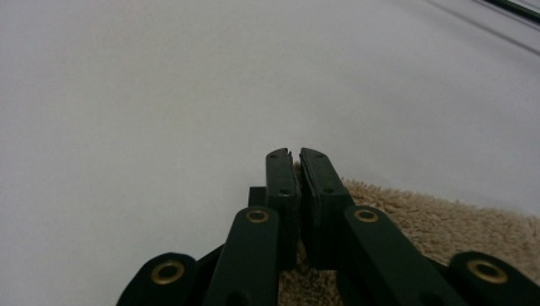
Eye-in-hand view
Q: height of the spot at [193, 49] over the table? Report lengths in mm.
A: 0 millimetres
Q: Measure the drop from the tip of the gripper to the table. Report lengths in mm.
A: 27 millimetres
